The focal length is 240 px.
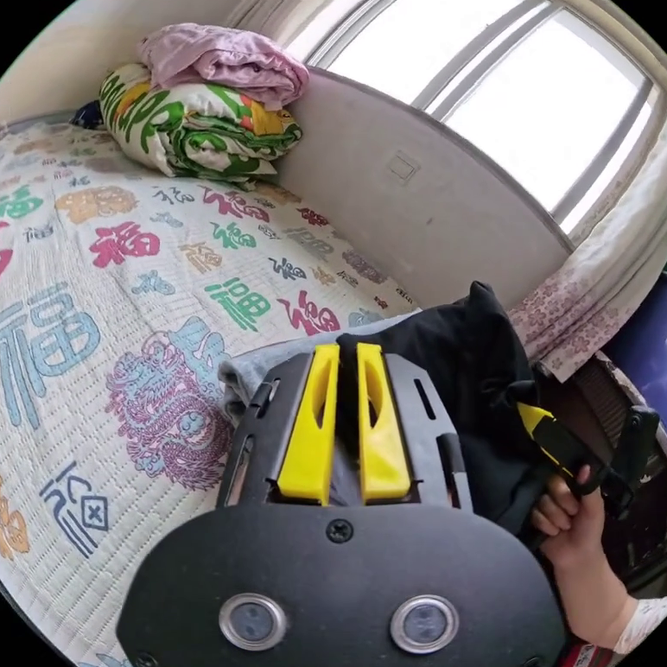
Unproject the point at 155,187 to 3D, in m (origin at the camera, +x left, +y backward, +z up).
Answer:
(0.480, -0.478, 0.387)

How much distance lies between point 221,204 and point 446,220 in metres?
0.733

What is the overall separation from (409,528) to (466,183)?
3.146 ft

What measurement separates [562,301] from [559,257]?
251mm

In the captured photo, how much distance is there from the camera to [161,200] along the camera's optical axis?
456mm

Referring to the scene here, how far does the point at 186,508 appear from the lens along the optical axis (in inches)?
6.11

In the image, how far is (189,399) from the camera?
0.755 feet

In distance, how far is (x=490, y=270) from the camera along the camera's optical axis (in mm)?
739

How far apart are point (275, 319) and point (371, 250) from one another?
0.625 meters

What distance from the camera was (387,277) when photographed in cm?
86.5

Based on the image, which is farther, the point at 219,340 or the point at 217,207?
the point at 217,207

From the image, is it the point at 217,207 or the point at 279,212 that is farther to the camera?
the point at 279,212

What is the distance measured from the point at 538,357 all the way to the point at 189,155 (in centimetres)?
121.7

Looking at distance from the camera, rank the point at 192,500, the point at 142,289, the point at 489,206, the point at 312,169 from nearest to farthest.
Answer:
the point at 192,500, the point at 142,289, the point at 489,206, the point at 312,169

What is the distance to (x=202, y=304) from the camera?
0.333 m

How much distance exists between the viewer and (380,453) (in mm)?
69

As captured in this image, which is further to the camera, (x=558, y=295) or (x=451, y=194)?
(x=451, y=194)

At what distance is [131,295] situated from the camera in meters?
0.265

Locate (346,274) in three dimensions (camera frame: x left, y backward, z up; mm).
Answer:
(-38, -704, 175)

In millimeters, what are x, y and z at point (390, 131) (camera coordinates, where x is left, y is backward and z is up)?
(-197, -704, 752)

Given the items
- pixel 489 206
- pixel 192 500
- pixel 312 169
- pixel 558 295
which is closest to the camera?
pixel 192 500

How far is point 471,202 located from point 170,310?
35.87 inches

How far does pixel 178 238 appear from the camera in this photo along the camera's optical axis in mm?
401
